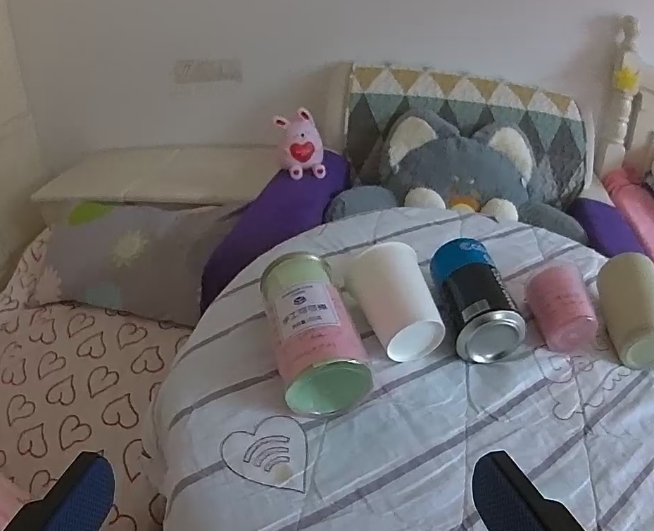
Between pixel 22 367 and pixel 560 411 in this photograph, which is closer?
pixel 560 411

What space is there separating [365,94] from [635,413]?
989 millimetres

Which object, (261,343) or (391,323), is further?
(261,343)

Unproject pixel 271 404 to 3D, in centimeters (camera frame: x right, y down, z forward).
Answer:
(-4.2, 10.5, 31.6)

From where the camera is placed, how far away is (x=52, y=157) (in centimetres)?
165.6

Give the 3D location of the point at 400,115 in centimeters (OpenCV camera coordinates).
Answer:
(19.1, -39.0, 106.8)

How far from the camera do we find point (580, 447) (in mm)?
276

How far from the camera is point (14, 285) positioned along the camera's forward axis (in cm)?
113.7

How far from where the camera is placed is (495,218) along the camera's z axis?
1.849ft

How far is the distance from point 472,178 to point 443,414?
0.76 meters

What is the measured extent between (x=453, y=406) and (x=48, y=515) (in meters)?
0.30

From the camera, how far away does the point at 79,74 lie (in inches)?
55.24

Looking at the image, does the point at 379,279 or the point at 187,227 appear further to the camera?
the point at 187,227

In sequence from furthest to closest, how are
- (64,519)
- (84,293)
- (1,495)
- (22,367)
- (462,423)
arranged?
1. (84,293)
2. (22,367)
3. (1,495)
4. (462,423)
5. (64,519)

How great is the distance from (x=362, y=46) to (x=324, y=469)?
120.4 cm

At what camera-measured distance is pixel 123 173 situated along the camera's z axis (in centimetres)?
137.3

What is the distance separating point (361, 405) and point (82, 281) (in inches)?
39.07

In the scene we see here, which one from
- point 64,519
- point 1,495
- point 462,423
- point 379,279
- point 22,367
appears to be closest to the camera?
point 64,519

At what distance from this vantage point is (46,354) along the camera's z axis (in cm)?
90.7

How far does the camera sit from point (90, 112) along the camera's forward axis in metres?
1.50

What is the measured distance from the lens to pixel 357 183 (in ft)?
3.70

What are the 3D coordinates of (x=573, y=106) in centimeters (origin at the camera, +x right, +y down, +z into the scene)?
(68.0, -46.1, 100.6)

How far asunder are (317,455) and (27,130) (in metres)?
1.96
